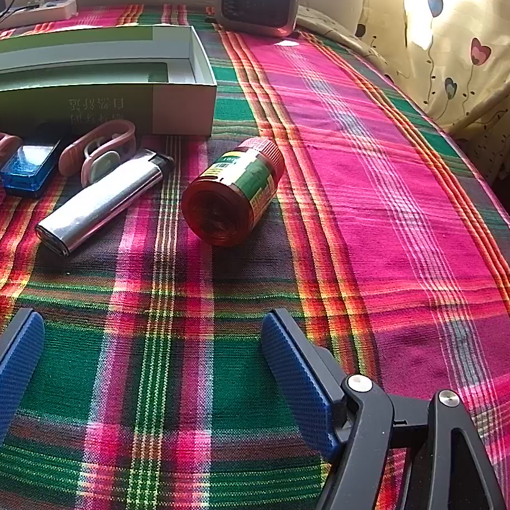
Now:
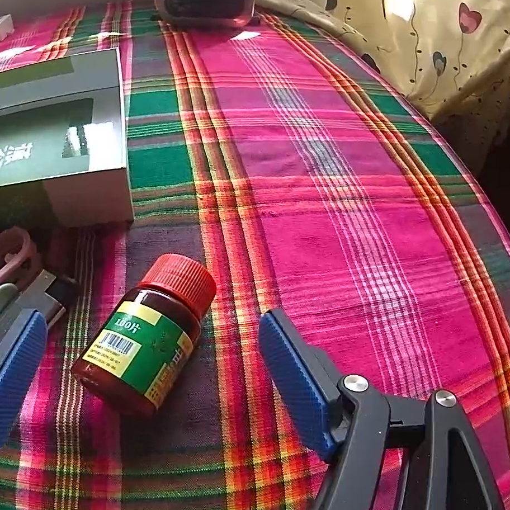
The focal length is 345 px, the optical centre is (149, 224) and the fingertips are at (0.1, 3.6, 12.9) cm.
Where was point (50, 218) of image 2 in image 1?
[144, 120]
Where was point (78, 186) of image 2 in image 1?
[175, 95]
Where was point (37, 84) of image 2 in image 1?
[116, 44]
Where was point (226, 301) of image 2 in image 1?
[286, 189]
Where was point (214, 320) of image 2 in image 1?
[279, 198]
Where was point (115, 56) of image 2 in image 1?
[190, 31]
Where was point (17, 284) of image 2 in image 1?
[120, 155]
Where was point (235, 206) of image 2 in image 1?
[287, 138]
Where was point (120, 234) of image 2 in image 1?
[201, 141]
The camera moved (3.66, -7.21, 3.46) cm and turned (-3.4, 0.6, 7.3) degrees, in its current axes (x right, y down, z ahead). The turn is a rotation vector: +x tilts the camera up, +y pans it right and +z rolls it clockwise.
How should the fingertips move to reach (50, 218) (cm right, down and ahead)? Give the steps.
In image 1: (144, 120)
Lens distortion: small
Corrected for the turn = (144, 120) rotated by (3.4, -0.6, -7.3) degrees = (125, 99)
Parallax in y = 99 - 218 = -119 px
Pixels from centre = 99 - 224 = -125 px
Depth = (focal length × move down - pixels from centre × move ahead) / parallax = (345 × (-7.21) - (-125) × 3.46) / (-119) = (-2487.45 - (-432.5)) / (-119) = -2054.95 / (-119) = 17.3 cm
Right of the camera = (x - centre x) × depth / focal length = (50 - 149) × 17.3 / 345 = -5.0 cm
Down from the camera = (y - centre y) × depth / focal length = (218 - 224) × 17.3 / 345 = -0.3 cm
From the fingertips = (right, down, depth) - fingertips = (-5.0, -0.3, 17.3) - (0.1, 3.6, 12.9) = (-5.1, -3.9, 4.4) cm
Would closing now pinch that exact spot? no
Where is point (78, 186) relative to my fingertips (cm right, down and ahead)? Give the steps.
In image 1: (175, 95)
Lens distortion: too large to triangulate
Depth ≈ 15.4 cm
Right of the camera = (x - centre x) × depth / focal length = (78 - 149) × 15.4 / 345 = -3.2 cm
Down from the camera = (y - centre y) × depth / focal length = (186 - 224) × 15.4 / 345 = -1.7 cm
From the fingertips = (right, down, depth) - fingertips = (-3.2, -1.7, 15.4) - (0.1, 3.6, 12.9) = (-3.3, -5.3, 2.5) cm
Would closing now pinch that exact spot? no
